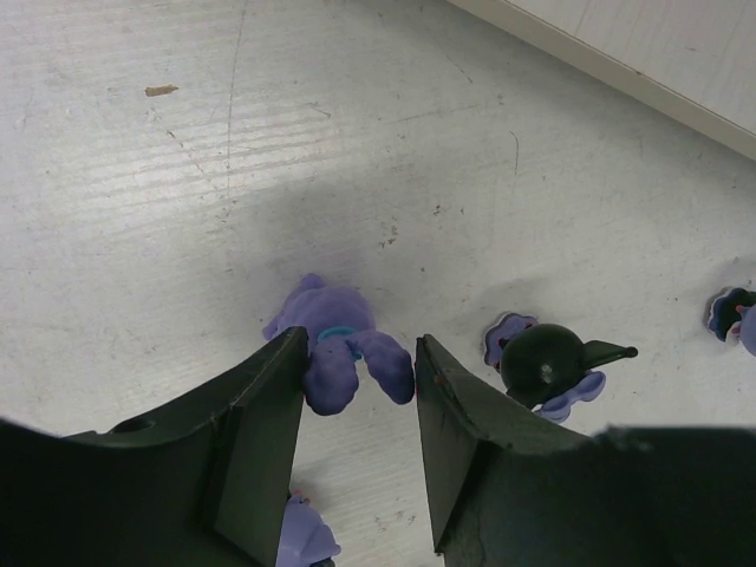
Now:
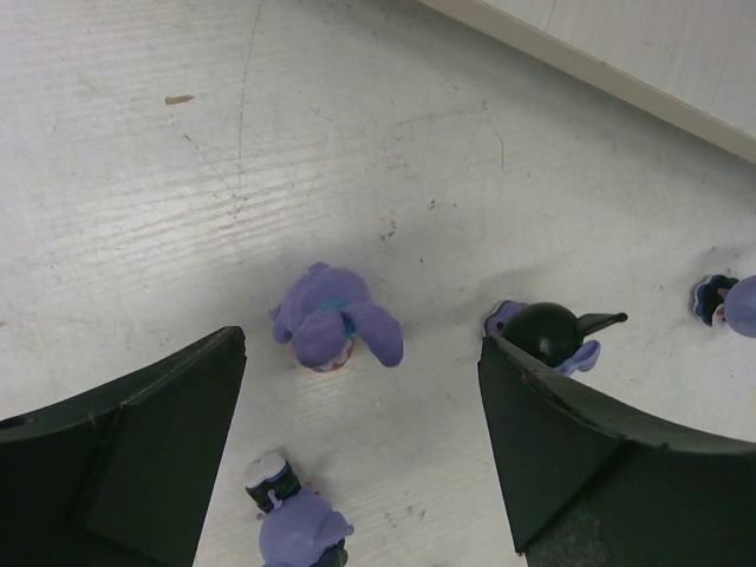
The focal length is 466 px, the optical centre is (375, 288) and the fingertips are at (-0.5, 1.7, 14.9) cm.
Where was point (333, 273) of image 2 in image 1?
[333, 292]
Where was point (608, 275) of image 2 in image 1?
[621, 286]
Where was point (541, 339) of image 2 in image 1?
[543, 365]
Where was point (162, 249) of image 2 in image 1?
[146, 255]
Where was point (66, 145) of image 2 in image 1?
[38, 141]
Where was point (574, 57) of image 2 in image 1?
[606, 64]
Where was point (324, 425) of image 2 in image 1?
[315, 433]
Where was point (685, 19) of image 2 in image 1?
[741, 19]
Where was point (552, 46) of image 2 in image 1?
[580, 50]
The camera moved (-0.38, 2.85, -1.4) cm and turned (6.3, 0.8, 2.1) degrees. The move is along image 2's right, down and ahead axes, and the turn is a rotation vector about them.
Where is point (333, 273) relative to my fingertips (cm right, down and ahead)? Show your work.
In image 1: (333, 292)
Lens distortion: small
Corrected for the turn = (333, 292) rotated by (-6.3, -0.8, -2.1) degrees = (327, 345)
Disparity in y = 345 − 273 = 72 px
Pixels from centre = 345 − 288 = 57 px
Depth = (focal length × move down − pixels from centre × move ahead) / disparity = (466 × 2.85 − 57 × (-1.4)) / 72 = (1328.1 − (-79.8)) / 72 = 1407.9 / 72 = 19.6 cm
Right of the camera = (x − centre x) × depth / focal length = (333 − 375) × 19.6 / 466 = -1.8 cm
Down from the camera = (y − centre y) × depth / focal length = (273 − 288) × 19.6 / 466 = -0.6 cm
Offset = (right, down, depth) − fingertips = (-1.8, -0.6, 19.6) − (-0.5, 1.7, 14.9) = (-1.3, -2.3, 4.7) cm
Is that point where the fingertips would close? no
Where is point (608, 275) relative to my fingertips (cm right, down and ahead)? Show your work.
In image 1: (621, 286)
Lens distortion: small
Corrected for the turn = (621, 286) rotated by (-6.3, -0.8, -2.1) degrees = (615, 328)
Disparity in y = 328 − 275 = 53 px
Pixels from centre = 328 − 288 = 40 px
Depth = (focal length × move down − pixels from centre × move ahead) / disparity = (466 × 2.85 − 40 × (-1.4)) / 53 = (1328.1 − (-56)) / 53 = 1384.1 / 53 = 26.1 cm
Right of the camera = (x − centre x) × depth / focal length = (608 − 375) × 26.1 / 466 = 13.1 cm
Down from the camera = (y − centre y) × depth / focal length = (275 − 288) × 26.1 / 466 = -0.7 cm
Offset = (right, down, depth) − fingertips = (13.1, -0.7, 26.1) − (-0.5, 1.7, 14.9) = (13.6, -2.4, 11.2) cm
Is that point where the fingertips would close? no
